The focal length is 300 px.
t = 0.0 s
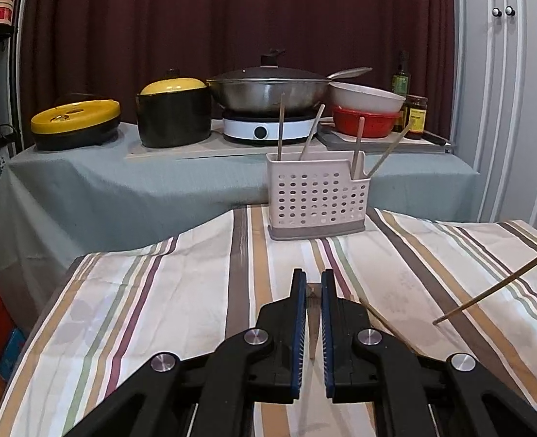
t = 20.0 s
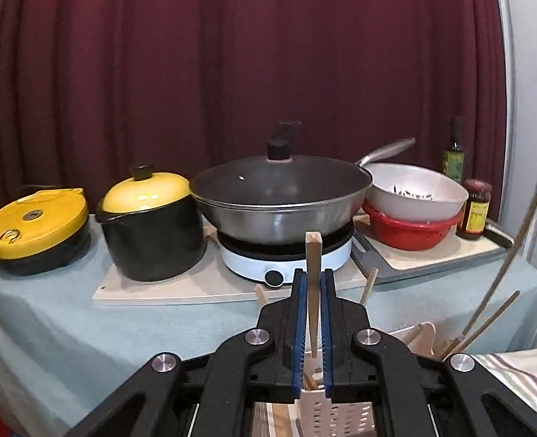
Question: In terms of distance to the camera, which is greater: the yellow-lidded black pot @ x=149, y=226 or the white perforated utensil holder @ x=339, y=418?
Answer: The yellow-lidded black pot.

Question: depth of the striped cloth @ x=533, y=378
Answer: 30.8 cm.

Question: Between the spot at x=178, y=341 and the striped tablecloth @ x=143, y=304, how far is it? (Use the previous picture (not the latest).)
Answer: 9.2 cm.

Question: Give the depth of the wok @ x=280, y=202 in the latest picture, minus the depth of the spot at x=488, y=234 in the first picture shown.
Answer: -10.7 cm.

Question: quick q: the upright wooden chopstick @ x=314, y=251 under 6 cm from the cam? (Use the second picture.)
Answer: Nope.

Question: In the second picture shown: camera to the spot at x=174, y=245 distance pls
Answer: 53.1 cm.

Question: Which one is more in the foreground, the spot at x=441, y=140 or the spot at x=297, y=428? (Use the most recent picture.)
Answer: The spot at x=297, y=428.

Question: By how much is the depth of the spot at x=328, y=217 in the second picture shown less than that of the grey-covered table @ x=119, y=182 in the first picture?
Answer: 18.6 cm.

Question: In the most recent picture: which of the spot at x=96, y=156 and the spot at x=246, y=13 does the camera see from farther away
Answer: The spot at x=96, y=156.

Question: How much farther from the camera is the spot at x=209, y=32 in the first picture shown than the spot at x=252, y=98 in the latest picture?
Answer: 16.8 cm.

